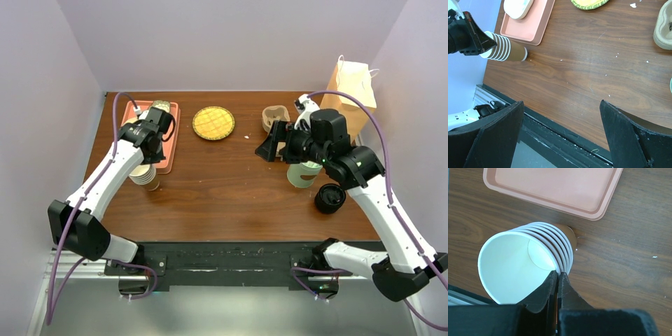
1. Find which of the pink tray near [557, 184] and the spot at [518, 207] lies farther from the camera. Tell me briefly.
The spot at [518, 207] is farther.
2. How far is the spot at [635, 190] from where the picture was taken? Tell me briefly.
26.4 cm from the camera.
3. Check: the spot at [473, 240] nearer than 20 cm to camera? Write 1 for yes and 0 for no.
0
